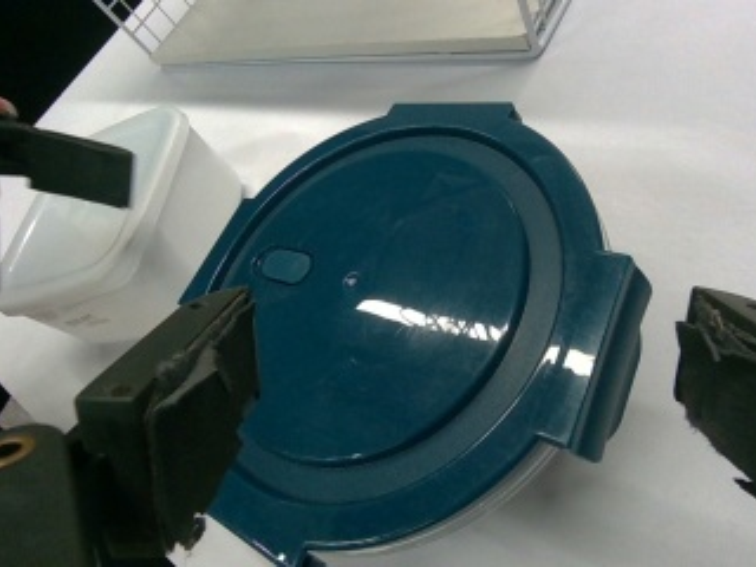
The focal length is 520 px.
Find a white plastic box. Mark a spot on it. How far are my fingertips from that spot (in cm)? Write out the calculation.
Where the fingertips would meet: pixel (462, 313), depth ≈ 11.2 cm
White plastic box: pixel (100, 263), depth ≈ 24.0 cm
Ahead = object depth − fingertip depth = 24.0 − 11.2 = 12.8 cm
Right of the fingertips ≈ -16.0 cm
Down from the fingertips ≈ -1.6 cm
Total distance = √(ahead² + right² + down²) = √(12.8² + (-16.0)² + (-1.6)²) = 20.6 cm
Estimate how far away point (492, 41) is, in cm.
28.3
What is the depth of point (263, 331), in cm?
16.7
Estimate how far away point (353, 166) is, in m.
0.188
